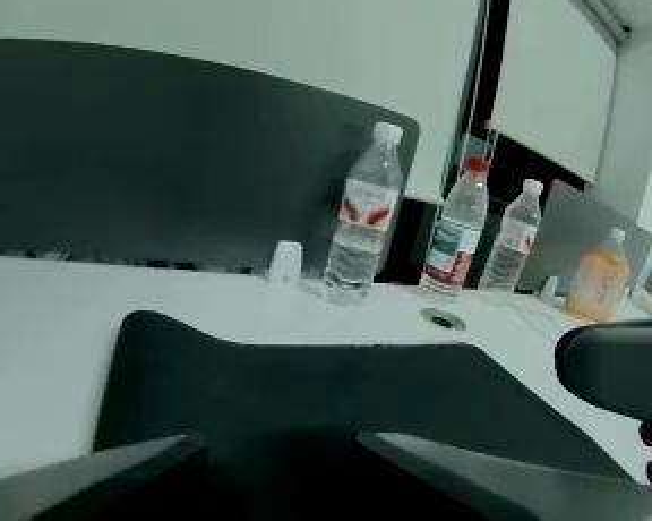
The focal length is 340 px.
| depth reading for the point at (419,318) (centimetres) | 45.9 |
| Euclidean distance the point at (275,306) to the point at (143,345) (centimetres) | 17.4 |
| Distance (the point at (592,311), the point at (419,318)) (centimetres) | 47.4 |
